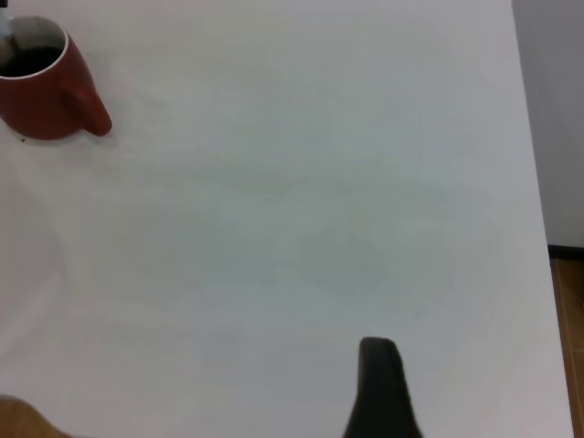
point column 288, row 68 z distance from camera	62.9 cm.
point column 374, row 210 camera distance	55.3 cm.
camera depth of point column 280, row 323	49.4 cm.
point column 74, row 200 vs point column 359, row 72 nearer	Point column 74, row 200.
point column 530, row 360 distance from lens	49.6 cm.
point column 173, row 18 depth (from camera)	65.0 cm.
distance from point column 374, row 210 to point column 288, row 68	19.8 cm.
